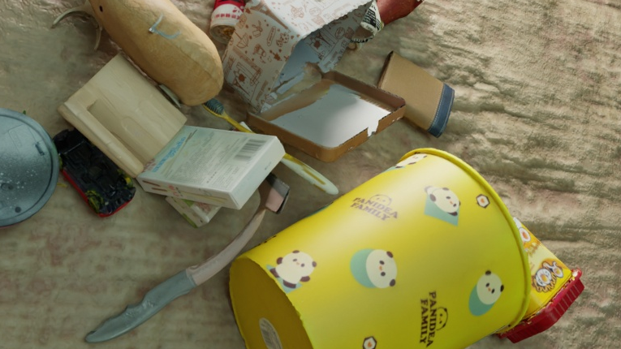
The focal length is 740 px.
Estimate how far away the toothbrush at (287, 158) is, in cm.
85.3
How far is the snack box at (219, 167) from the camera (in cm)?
79.8
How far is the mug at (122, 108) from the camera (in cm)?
78.9
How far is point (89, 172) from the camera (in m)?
0.775
